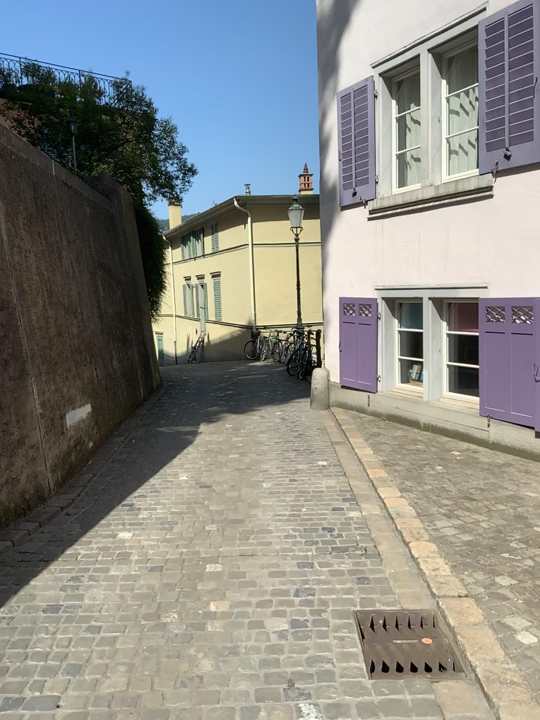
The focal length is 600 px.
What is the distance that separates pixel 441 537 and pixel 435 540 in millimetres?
55

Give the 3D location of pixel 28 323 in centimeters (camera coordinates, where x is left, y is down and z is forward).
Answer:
(181, -26, 449)

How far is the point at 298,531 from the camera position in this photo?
3.77 meters

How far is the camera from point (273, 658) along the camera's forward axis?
2400mm

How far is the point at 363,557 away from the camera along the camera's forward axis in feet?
11.1

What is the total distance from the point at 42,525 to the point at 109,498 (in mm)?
669

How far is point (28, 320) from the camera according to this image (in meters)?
4.49

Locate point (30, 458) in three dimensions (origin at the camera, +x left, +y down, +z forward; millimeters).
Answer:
(1676, 702, 4203)

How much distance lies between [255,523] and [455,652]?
1.76m

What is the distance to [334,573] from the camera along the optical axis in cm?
317

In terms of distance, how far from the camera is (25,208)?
4805 mm

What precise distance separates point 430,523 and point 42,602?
224cm

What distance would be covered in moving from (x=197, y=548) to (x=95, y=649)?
1.09 m

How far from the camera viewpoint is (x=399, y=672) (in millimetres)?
2307

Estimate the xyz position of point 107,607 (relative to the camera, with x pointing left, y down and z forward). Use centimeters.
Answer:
(78, 118, 286)

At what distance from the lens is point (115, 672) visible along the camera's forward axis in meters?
2.33

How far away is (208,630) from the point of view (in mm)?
2621
